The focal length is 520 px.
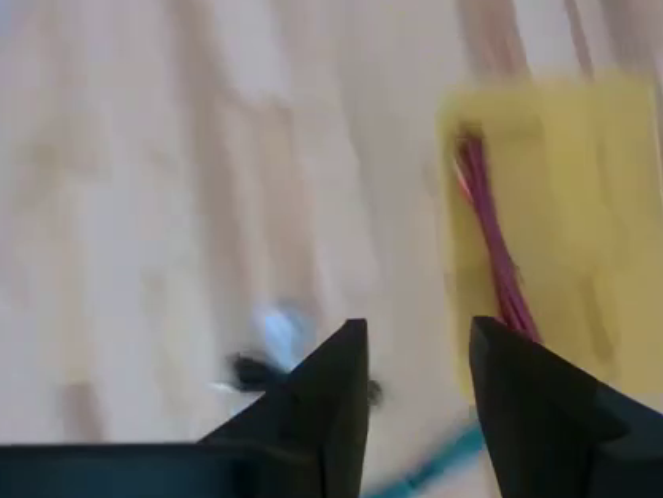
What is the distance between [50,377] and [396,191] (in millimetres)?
289

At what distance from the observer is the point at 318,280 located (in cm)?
36.9

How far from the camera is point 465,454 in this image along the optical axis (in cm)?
34.1

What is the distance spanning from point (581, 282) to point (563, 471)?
1.017 ft

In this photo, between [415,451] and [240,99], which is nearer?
[415,451]

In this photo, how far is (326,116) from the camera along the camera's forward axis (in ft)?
1.235

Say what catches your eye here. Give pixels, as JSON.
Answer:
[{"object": "teal cable", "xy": [418, 473]}]

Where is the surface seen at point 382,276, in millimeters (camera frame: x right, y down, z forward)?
(37, 19, 363)

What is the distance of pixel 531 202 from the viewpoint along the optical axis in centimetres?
34.7

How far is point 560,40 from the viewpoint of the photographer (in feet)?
1.164

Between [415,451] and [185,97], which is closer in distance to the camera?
[415,451]

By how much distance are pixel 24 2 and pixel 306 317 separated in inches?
13.04

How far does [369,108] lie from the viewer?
1.221 feet

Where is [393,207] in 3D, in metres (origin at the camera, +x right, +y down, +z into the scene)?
(0.045, -0.029, 0.365)

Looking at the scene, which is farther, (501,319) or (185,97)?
(185,97)

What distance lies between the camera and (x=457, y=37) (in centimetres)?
36.6

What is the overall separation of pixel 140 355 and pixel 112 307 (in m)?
0.041

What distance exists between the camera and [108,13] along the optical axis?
40.8 cm
